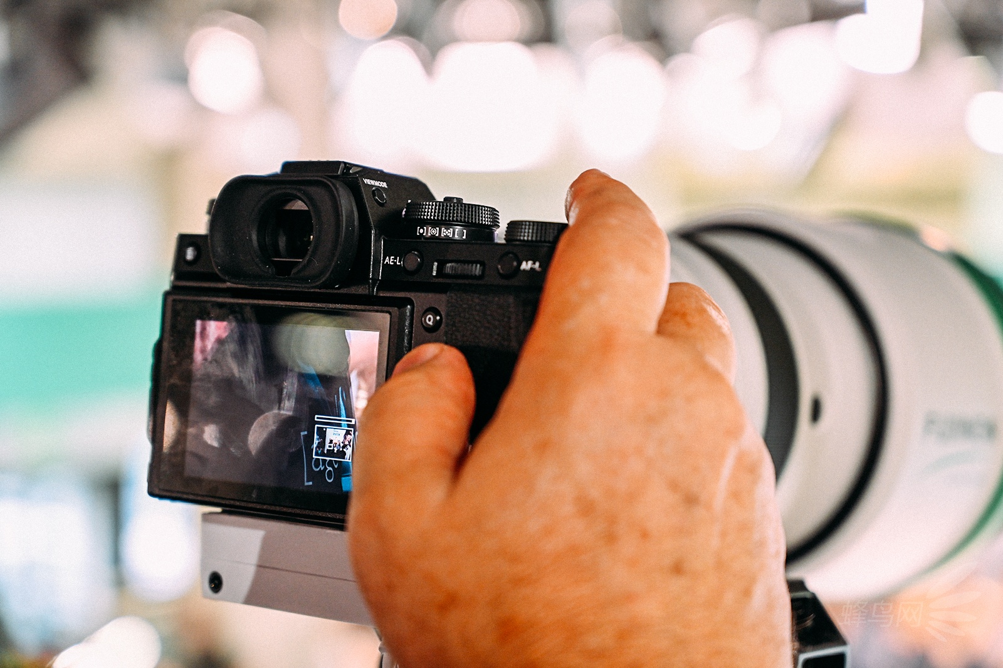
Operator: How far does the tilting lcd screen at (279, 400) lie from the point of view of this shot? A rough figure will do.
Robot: 13 inches
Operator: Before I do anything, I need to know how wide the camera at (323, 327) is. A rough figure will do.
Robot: 5 inches
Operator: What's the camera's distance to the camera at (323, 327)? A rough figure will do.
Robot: 13 inches
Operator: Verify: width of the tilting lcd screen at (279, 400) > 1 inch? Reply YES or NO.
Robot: YES
